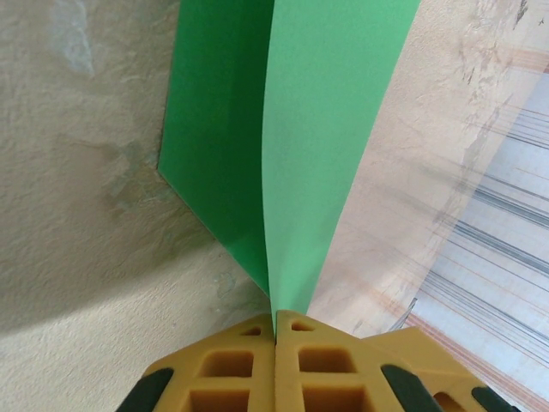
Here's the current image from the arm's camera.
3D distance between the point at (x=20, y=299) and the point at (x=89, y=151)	0.035 m
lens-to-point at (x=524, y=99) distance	0.475 m
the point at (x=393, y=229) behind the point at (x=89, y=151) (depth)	0.207 m
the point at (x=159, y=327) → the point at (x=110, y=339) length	0.017 m
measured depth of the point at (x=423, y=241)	0.410 m
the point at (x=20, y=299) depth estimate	0.069 m
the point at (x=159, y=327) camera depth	0.108 m
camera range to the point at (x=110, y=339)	0.094 m
